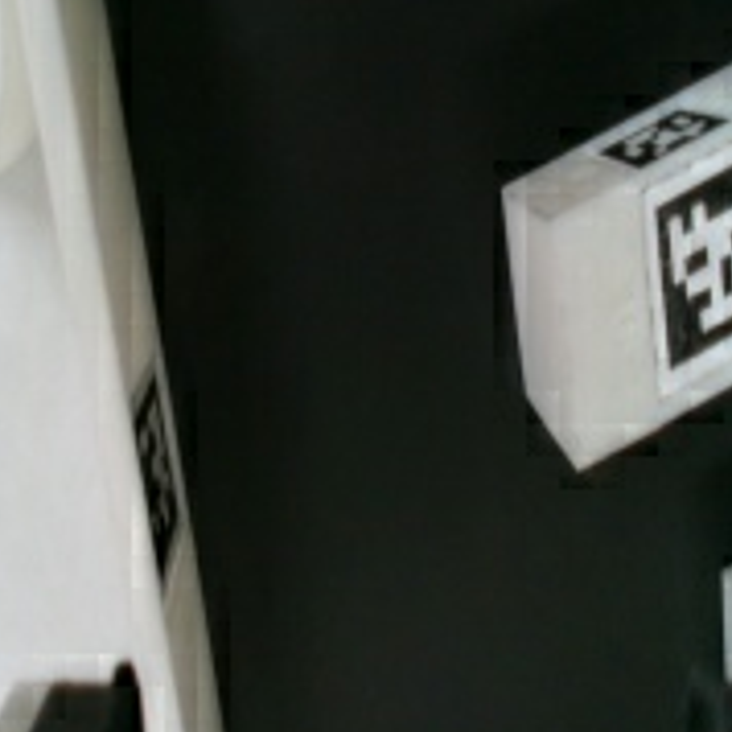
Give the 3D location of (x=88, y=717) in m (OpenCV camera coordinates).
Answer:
(-0.032, 0.023, 0.075)

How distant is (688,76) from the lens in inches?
6.13

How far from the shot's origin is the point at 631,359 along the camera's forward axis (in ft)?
0.431

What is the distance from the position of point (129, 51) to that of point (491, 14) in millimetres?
80

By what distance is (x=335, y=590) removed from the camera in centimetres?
16.4

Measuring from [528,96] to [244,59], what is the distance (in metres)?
0.065

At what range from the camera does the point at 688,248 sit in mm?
130

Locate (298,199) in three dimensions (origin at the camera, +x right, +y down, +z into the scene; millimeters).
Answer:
(-16, -21, 149)

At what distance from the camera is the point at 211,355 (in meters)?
0.152

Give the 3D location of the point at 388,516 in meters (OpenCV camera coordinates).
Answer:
(0.006, 0.021, 0.163)

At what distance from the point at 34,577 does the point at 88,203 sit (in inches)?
2.42

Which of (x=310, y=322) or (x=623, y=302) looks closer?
(x=623, y=302)

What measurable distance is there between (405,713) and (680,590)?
7.7cm

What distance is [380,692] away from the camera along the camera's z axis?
170mm

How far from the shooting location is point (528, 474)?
166 mm

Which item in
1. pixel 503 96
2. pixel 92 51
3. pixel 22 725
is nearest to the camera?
pixel 22 725

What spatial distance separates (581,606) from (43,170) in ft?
0.470

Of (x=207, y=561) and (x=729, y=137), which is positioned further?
(x=207, y=561)

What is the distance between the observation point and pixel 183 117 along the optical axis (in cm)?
14.3

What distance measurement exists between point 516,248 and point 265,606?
79mm

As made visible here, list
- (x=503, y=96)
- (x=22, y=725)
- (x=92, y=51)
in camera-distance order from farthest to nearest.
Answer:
(x=503, y=96) → (x=92, y=51) → (x=22, y=725)

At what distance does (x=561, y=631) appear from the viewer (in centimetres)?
17.4

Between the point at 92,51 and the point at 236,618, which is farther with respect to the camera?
the point at 236,618
